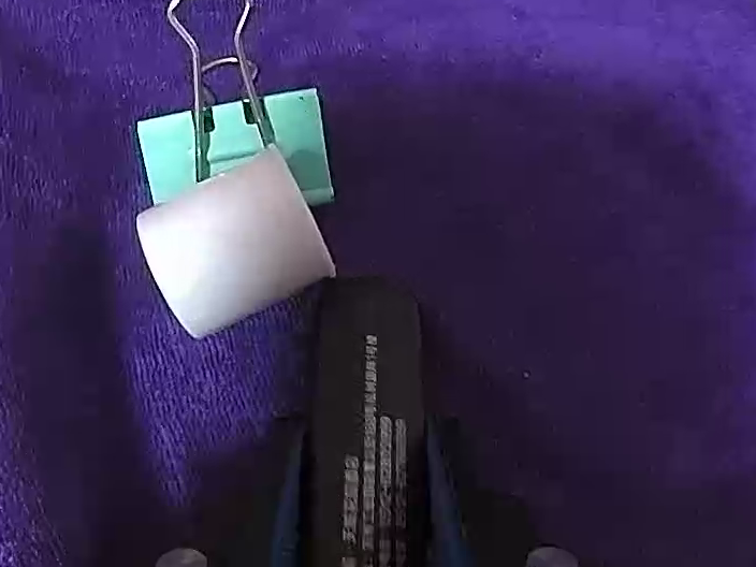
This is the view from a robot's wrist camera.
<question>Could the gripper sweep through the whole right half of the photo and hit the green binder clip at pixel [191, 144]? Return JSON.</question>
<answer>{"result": "no"}</answer>
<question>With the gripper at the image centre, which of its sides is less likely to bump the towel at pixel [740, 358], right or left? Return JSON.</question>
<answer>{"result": "left"}</answer>
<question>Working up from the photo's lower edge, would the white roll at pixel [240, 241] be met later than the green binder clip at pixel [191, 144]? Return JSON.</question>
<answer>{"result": "no"}</answer>
